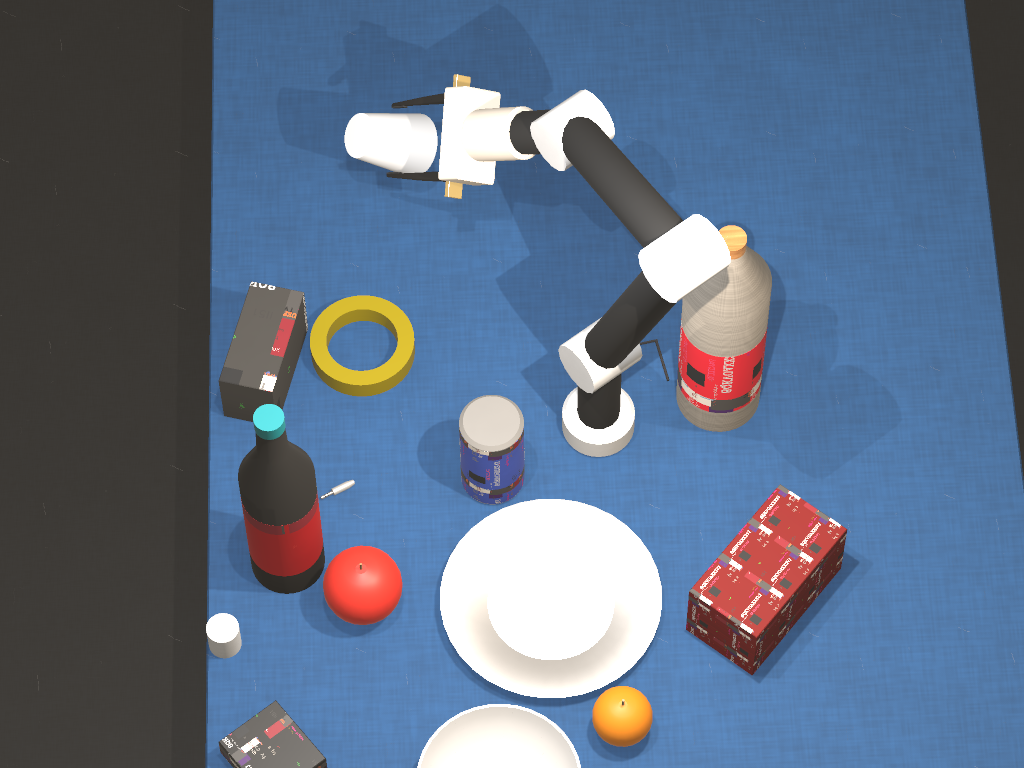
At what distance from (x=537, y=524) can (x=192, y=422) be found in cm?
94.4

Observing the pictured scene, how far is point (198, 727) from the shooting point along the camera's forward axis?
13.916ft

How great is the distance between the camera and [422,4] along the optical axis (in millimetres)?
3963

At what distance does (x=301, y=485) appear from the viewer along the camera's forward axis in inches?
135.05

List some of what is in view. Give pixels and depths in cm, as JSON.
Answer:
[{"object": "cup", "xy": [392, 140], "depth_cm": 368.9}, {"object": "bottle", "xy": [280, 508], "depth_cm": 343.3}]

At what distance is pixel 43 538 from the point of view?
172.10 inches

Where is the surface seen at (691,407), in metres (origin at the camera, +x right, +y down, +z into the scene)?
(0.188, 0.025, 3.664)

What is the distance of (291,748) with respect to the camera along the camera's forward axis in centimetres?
347.8

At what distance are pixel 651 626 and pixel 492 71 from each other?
71.5cm

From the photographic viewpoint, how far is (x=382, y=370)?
3697 millimetres

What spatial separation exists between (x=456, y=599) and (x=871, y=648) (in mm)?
424

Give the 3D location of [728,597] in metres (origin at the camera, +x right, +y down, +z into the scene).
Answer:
(0.215, 0.212, 3.489)

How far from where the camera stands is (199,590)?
14.219 ft

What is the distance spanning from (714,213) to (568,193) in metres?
0.161

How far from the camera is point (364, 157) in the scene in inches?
145.21

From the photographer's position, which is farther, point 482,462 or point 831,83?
point 831,83

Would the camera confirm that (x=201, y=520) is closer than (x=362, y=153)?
No

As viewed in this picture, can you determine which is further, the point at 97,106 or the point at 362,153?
the point at 97,106
